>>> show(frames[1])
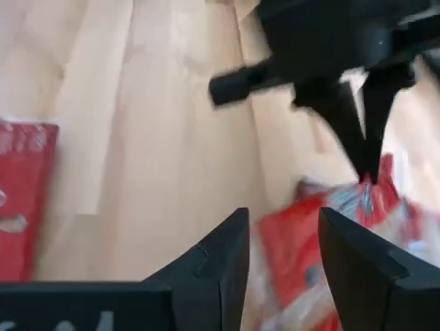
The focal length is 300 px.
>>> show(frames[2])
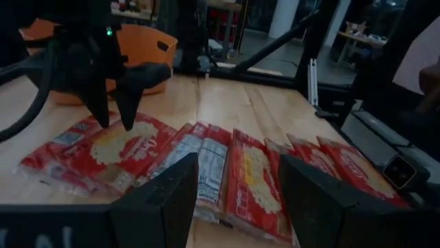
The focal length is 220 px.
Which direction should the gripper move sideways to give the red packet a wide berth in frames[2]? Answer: Left.
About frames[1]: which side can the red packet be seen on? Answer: Left.
